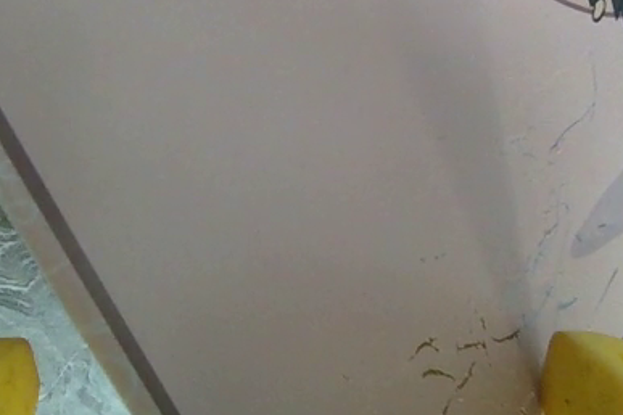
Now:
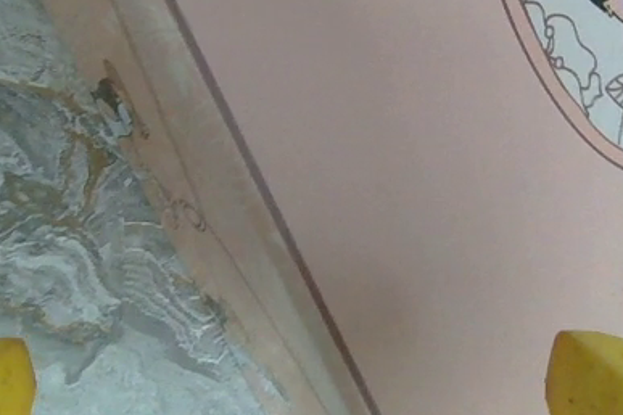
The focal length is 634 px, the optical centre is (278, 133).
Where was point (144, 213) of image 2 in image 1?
out of view
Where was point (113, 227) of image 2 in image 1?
out of view
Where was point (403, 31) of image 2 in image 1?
out of view
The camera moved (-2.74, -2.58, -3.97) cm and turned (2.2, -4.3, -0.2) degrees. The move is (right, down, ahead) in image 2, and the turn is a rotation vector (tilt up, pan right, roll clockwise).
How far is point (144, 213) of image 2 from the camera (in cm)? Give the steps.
Same point in image 1: out of view, so can't triangulate
Depth by eye ≈ 17.1 cm
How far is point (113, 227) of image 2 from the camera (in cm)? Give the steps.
Same point in image 1: out of view, so can't triangulate
Depth by eye ≈ 16.8 cm
